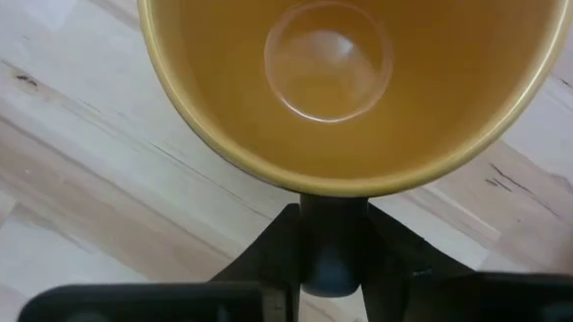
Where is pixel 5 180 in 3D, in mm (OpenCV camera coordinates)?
(-152, 10, 173)

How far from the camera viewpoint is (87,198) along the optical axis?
175mm

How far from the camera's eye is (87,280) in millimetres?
178

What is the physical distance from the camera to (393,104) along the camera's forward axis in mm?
112

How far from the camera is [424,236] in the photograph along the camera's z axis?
0.182 meters

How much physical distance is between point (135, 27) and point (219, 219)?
0.112 meters

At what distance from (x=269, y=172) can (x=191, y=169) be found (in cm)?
12.3

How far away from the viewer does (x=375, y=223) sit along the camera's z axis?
8.5 centimetres

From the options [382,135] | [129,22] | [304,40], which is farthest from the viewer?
[129,22]

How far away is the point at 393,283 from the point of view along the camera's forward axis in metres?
0.068

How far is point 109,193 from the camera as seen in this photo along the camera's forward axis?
0.175 m

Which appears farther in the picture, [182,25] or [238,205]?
[238,205]

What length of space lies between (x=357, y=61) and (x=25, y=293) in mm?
214

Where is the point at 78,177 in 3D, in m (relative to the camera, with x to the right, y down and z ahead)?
(-0.113, 0.009, 0.174)

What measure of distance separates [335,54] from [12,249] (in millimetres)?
200

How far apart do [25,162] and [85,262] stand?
63 mm

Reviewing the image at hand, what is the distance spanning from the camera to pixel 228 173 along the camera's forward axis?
0.574ft

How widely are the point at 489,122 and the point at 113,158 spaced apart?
17.4 centimetres

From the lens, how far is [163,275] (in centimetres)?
17.9

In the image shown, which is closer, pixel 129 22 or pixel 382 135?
pixel 382 135

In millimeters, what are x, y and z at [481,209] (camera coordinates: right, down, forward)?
(112, 28, 181)

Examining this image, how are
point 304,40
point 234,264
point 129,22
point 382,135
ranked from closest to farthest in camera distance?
point 234,264 → point 382,135 → point 304,40 → point 129,22

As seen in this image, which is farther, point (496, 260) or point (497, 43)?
point (496, 260)
